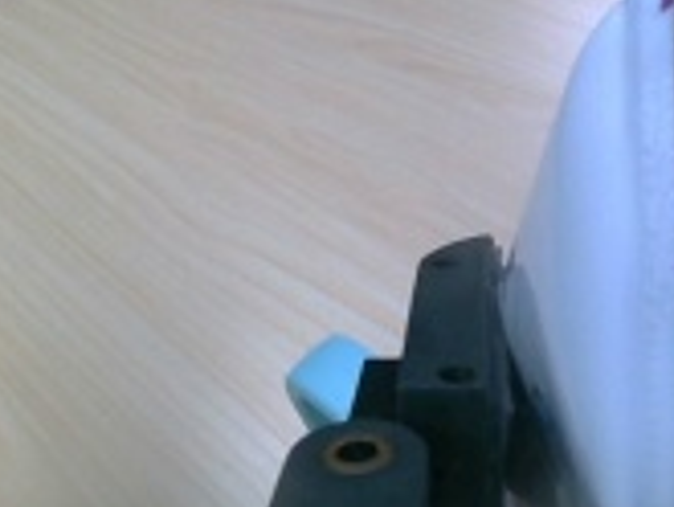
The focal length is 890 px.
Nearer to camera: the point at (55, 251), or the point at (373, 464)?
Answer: The point at (373, 464) is nearer.
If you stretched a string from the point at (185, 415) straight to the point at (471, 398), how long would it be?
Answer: It comes to 9.9 inches.
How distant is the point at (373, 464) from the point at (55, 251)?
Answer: About 13.4 inches.
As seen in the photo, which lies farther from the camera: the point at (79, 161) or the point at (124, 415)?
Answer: Probably the point at (79, 161).
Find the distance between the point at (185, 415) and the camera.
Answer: Approximately 12.4 inches.
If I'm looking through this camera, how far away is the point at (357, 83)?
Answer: Approximately 16.6 inches.
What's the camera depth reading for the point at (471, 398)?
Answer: It's 3.0 inches away.
